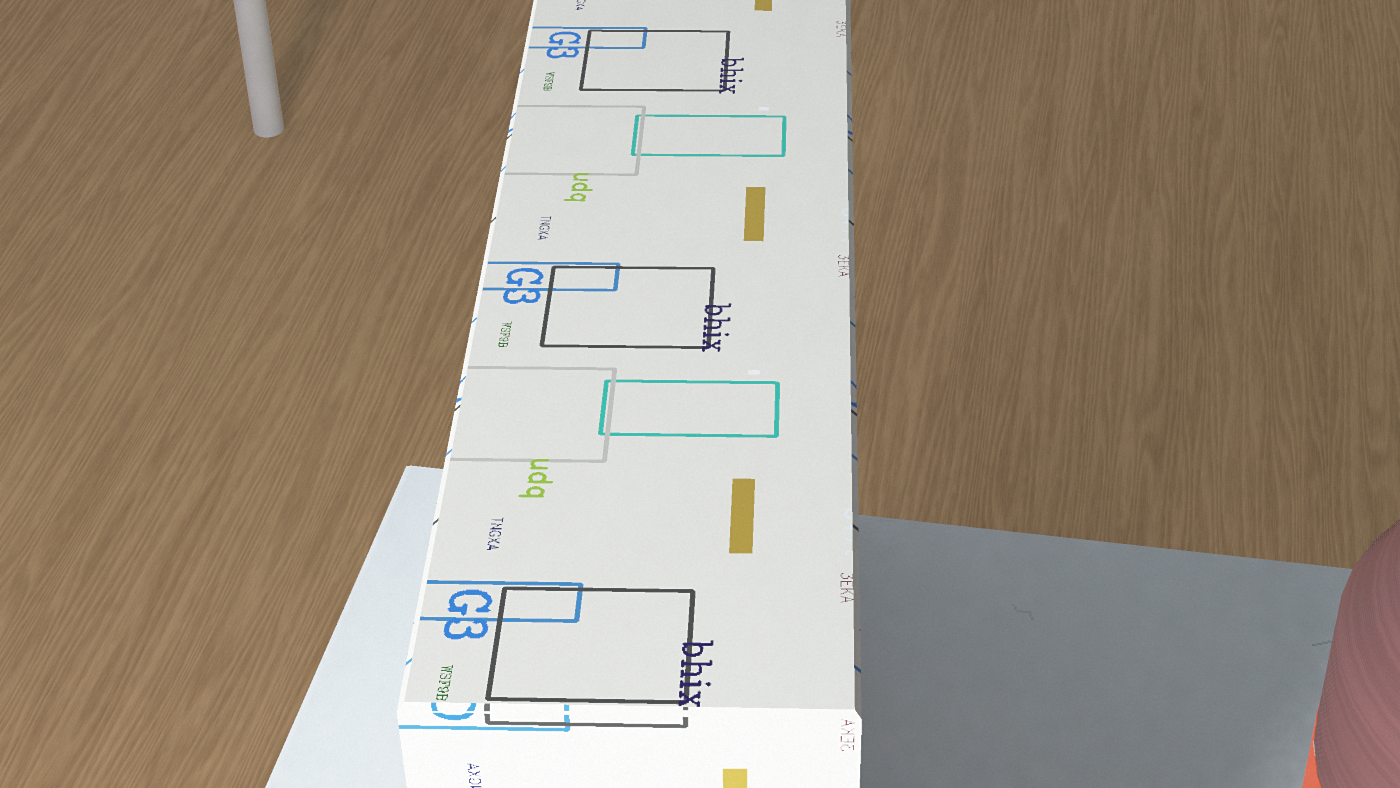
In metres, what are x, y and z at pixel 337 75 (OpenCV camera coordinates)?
(-0.347, -0.305, 2.309)

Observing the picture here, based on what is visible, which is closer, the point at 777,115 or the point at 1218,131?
the point at 777,115

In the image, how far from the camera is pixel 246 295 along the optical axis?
6.657 feet

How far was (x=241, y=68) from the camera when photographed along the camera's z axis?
7.619 ft

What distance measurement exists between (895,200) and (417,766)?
1.866 metres

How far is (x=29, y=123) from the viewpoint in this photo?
2.250 meters

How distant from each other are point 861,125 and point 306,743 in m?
1.782

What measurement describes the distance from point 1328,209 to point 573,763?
1917mm

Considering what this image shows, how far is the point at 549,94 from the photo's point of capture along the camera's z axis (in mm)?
380

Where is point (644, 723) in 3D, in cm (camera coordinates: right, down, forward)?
(-0.6, 3.8, 27.5)

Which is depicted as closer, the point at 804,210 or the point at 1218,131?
the point at 804,210

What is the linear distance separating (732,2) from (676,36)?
1.4 centimetres

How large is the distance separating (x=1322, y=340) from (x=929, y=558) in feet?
4.933

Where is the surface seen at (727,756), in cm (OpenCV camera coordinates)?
(0.3, 4.2, 27.8)

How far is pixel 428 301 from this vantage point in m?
2.018

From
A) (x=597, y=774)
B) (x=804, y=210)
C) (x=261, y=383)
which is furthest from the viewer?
(x=261, y=383)

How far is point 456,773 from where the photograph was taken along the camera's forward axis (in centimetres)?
28.2

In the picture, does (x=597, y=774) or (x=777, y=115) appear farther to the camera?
(x=777, y=115)

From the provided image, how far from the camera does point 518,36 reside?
7.745 ft

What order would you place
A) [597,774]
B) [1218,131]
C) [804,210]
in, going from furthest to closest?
[1218,131] → [804,210] → [597,774]

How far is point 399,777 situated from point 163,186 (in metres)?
1.758

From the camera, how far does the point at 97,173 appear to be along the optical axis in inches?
85.87

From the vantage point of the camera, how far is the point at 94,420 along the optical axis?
6.236ft
